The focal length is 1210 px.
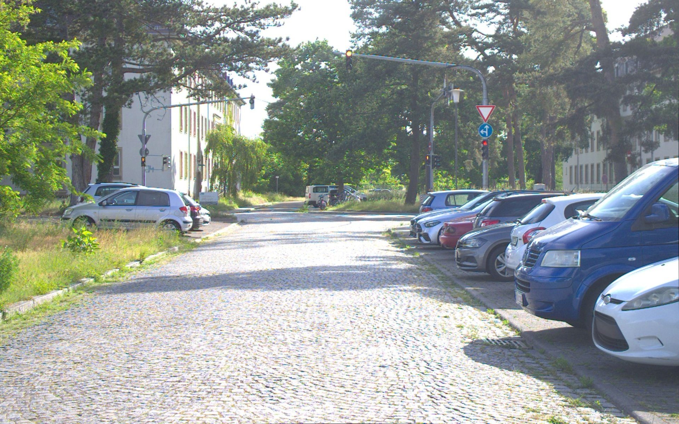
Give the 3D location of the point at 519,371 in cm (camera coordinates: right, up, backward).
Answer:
(160, -144, -1066)

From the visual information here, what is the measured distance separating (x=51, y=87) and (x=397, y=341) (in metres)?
22.5

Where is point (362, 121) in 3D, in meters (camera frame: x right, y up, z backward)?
(1.64, 5.59, -78.71)

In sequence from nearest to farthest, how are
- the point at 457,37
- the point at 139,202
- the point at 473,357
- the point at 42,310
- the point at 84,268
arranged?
the point at 473,357 → the point at 42,310 → the point at 84,268 → the point at 139,202 → the point at 457,37

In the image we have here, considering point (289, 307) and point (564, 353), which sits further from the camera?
point (289, 307)

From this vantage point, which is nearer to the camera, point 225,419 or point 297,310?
point 225,419

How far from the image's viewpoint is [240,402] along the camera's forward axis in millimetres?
8619

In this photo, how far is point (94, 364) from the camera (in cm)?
1041

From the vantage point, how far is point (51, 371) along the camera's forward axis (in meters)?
10.2

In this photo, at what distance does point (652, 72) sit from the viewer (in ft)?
116

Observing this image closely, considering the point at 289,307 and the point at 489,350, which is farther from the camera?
the point at 289,307

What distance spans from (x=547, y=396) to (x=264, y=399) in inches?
90.0

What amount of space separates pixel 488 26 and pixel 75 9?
1235 inches

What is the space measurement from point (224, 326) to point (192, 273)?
27.9ft

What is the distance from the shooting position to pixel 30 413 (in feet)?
27.4

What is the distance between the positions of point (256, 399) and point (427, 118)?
67908mm

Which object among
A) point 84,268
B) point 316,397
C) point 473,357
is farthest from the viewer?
point 84,268

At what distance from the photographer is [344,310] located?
14.9 meters

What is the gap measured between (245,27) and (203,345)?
148 ft

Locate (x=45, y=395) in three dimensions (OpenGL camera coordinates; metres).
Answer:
(-2.16, -1.39, -8.97)

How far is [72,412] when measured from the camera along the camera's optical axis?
27.2 feet

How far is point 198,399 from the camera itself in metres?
8.76

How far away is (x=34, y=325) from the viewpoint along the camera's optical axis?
1400 centimetres
